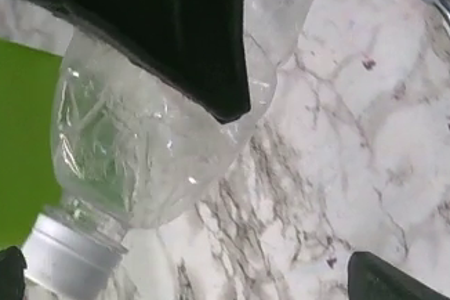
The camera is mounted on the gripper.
How wide is the white cap seen at (x=72, y=264) from the gripper's point of view, in centimeters?
2.9 cm

